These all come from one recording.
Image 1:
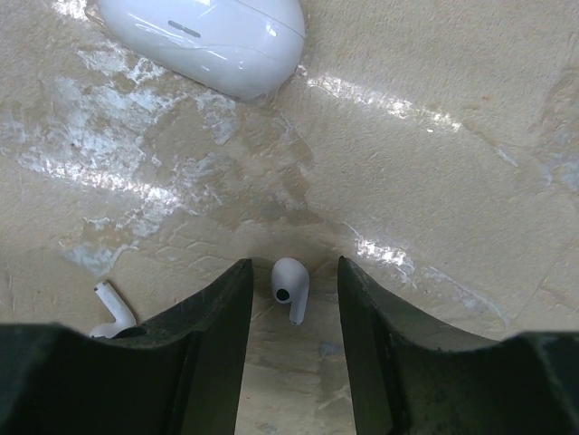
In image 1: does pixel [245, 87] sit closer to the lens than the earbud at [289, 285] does yes
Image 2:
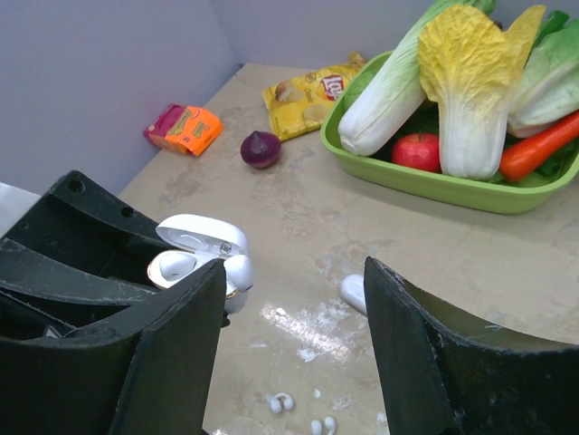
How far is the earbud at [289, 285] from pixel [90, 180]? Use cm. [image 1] Somewhere around 9.0 centimetres.
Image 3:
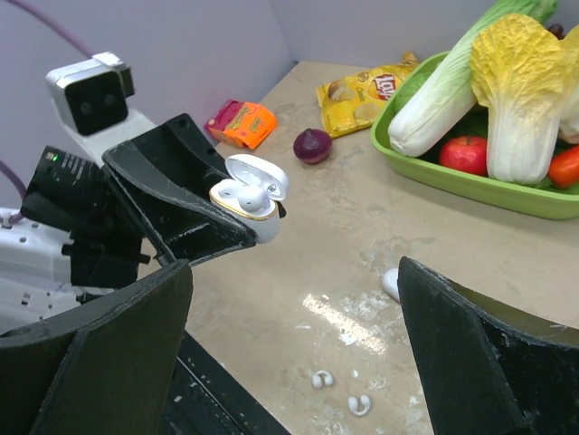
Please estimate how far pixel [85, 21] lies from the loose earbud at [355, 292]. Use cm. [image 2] Looks like 68.3 centimetres.
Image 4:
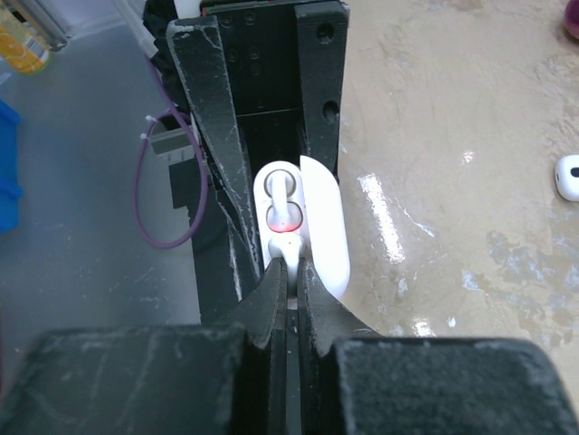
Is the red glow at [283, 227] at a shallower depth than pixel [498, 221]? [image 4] yes
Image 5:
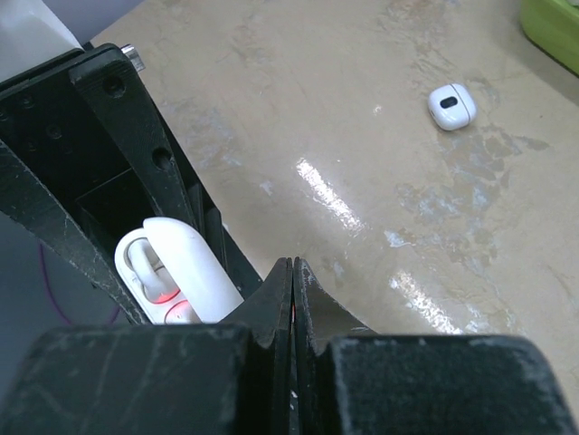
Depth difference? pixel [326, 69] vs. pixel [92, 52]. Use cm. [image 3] Pixel [326, 69] is 25.2 centimetres farther back.
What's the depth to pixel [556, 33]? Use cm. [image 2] About 44.6 centimetres from the camera.
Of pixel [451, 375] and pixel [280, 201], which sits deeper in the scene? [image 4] The more distant is pixel [280, 201].
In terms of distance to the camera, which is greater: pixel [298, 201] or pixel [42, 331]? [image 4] I think pixel [42, 331].
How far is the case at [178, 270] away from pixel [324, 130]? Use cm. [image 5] ~34.4 centimetres
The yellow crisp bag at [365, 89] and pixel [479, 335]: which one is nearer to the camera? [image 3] Pixel [479, 335].
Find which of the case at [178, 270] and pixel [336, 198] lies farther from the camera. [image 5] Looks like pixel [336, 198].
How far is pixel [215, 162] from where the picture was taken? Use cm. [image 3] 26.5 centimetres or so.
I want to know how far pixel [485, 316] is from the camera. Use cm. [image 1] Roughly 16.2 centimetres from the viewpoint.
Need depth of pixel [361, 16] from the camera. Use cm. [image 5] The camera is 48.0 centimetres from pixel [361, 16].
